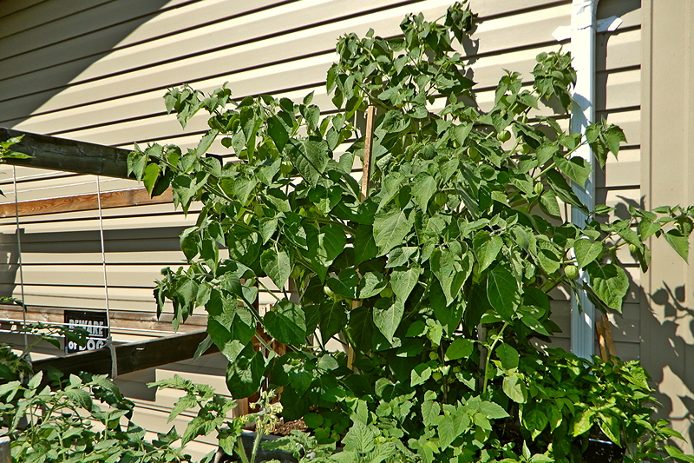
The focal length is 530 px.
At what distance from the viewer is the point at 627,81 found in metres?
1.88

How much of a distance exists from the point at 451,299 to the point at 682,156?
1096 millimetres

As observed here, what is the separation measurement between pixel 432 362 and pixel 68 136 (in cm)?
319

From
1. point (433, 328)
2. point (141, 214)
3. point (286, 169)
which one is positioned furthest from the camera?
point (141, 214)

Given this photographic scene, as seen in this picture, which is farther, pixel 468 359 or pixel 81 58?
pixel 81 58

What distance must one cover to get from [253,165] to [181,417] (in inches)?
72.4

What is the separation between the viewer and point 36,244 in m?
3.84

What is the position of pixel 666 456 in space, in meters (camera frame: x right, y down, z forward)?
(1.00, 0.70, 1.65)

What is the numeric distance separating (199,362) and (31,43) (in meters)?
2.64

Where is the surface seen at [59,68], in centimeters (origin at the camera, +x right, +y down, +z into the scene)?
(-198, -112, 365)

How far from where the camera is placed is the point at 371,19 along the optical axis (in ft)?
8.00

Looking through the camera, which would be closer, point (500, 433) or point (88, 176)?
point (500, 433)

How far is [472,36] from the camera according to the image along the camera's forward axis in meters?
2.19

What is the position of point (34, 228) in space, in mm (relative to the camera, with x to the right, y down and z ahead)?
(-2264, -25, 3830)

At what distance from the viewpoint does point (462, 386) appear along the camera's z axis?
1.67m

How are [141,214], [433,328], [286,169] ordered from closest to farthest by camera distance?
[433,328] → [286,169] → [141,214]

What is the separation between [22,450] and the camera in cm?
120

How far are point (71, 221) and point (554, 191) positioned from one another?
3176mm

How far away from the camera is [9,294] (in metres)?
4.02

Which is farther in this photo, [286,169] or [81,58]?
[81,58]

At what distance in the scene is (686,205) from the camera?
1.78 metres

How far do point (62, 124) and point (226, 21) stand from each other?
5.14ft

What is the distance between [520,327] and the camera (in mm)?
1537
